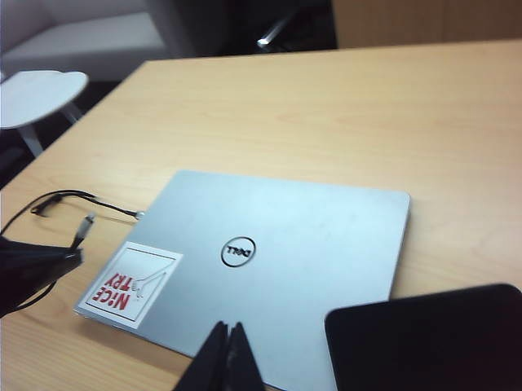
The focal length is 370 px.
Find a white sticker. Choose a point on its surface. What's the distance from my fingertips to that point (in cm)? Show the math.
Where the fingertips would meet: pixel (230, 338), depth ≈ 9.6 cm
White sticker: pixel (122, 296), depth ≈ 40.3 cm
Forward = object depth − fingertip depth = 40.3 − 9.6 = 30.7 cm
Right of the fingertips ≈ -14.6 cm
Down from the fingertips ≈ 7.4 cm
Total distance = √(forward² + right² + down²) = √(30.7² + (-14.6)² + 7.4²) = 34.8 cm
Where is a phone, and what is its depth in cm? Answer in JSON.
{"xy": [455, 340], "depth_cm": 29.0}
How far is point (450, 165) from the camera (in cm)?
44.0
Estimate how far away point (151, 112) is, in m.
0.740
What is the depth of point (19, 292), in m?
0.318
